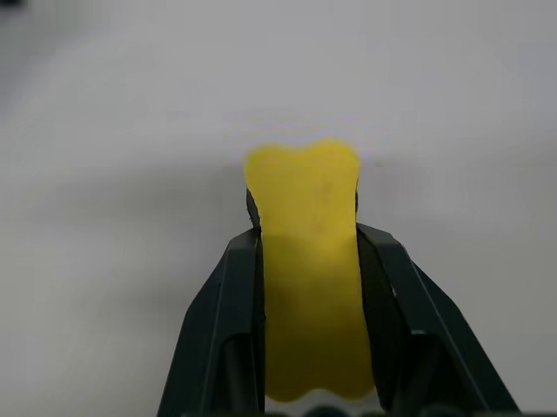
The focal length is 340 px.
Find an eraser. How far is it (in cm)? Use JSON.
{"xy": [305, 261], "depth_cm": 8.8}
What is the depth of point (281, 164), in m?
0.10
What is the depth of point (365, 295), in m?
0.08
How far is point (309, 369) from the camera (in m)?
0.08
